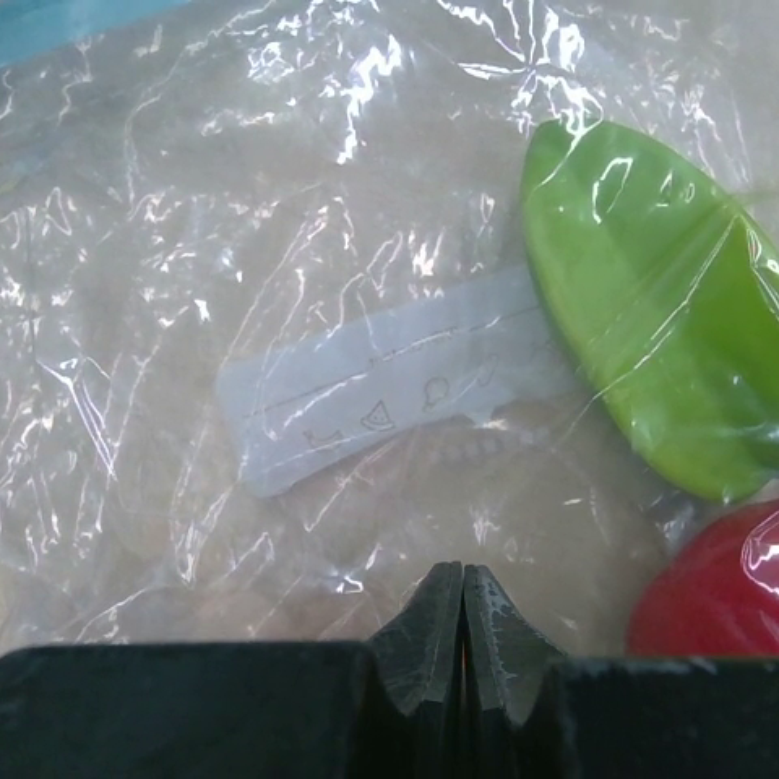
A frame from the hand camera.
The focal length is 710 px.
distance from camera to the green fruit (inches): 5.5
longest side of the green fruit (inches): 3.4
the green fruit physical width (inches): 1.8
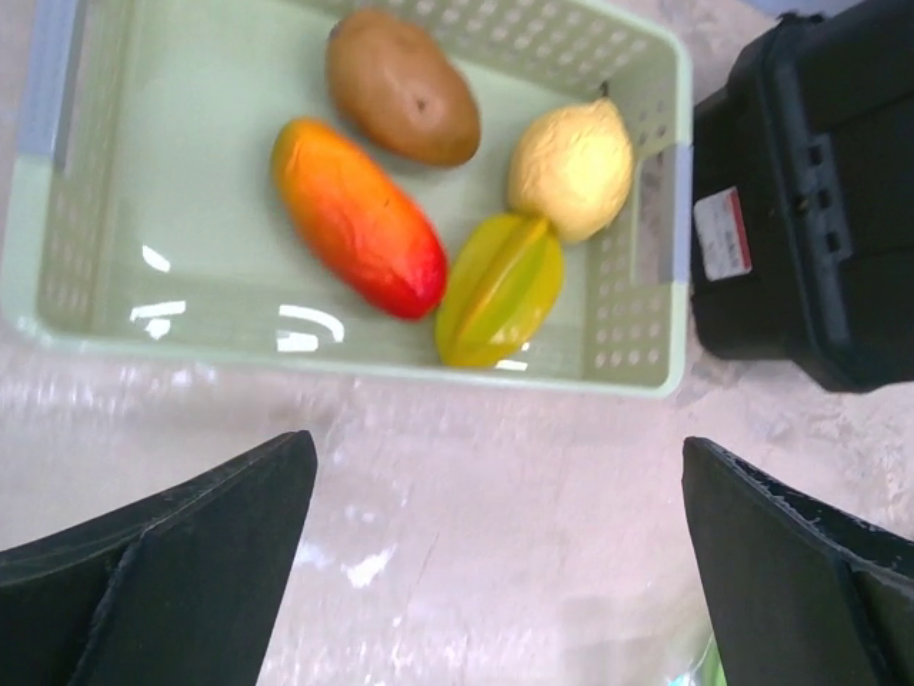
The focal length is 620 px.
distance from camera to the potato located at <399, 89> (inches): 11.9
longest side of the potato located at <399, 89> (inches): 3.5
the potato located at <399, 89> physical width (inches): 2.2
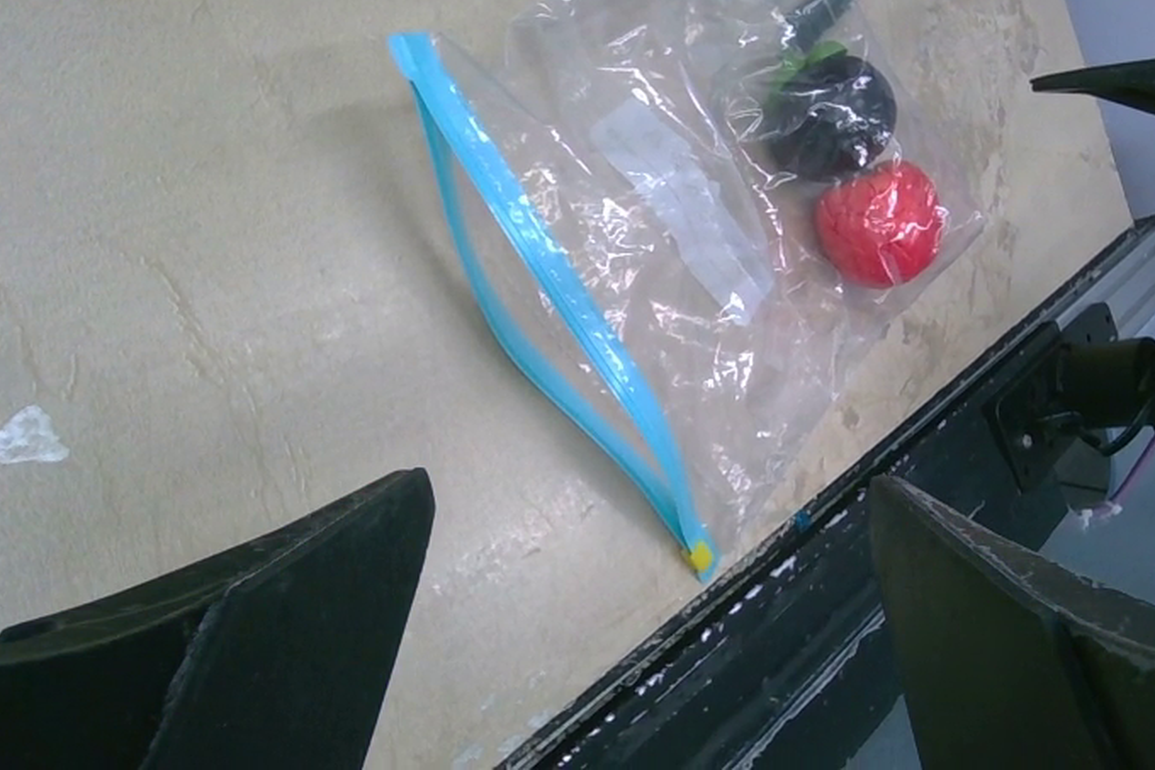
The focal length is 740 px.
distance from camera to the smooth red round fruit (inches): 14.8
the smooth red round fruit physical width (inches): 2.5
